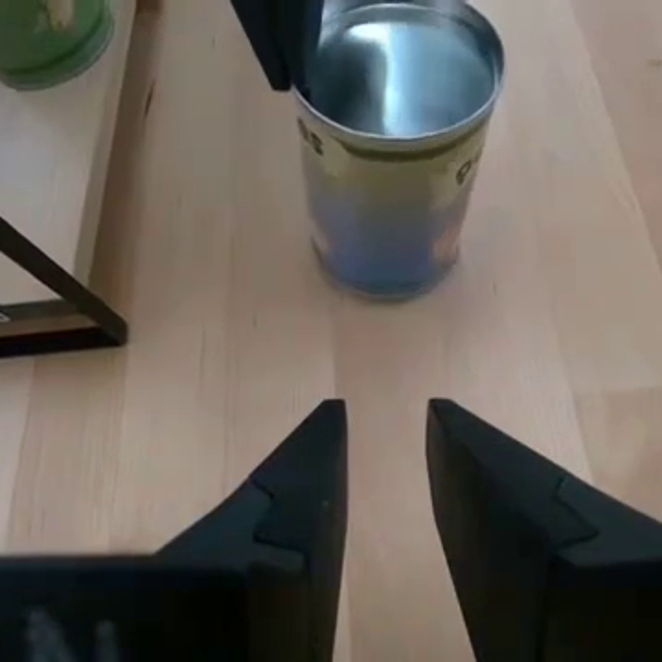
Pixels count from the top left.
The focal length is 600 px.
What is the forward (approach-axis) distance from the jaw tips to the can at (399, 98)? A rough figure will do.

Something like 0.10 m.

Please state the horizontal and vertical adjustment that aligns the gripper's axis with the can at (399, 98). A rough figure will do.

It's 0.01 m to the right and 0.06 m up.

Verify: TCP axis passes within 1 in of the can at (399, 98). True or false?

False.

